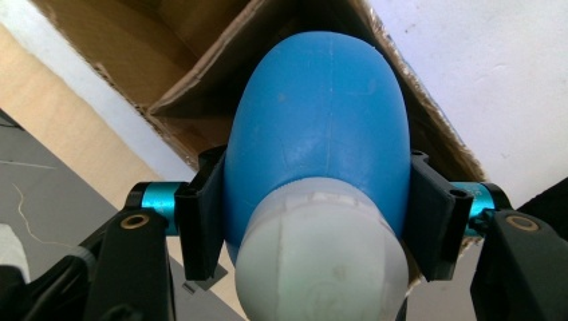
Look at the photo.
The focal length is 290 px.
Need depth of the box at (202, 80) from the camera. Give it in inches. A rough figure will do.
5 inches
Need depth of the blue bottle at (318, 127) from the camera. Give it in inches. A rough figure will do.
3 inches
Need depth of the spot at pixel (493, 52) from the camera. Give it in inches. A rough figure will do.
10 inches
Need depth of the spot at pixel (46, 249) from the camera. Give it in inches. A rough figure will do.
53 inches
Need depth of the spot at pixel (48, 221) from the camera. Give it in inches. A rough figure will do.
51 inches
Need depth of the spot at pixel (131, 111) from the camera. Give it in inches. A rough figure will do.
12 inches
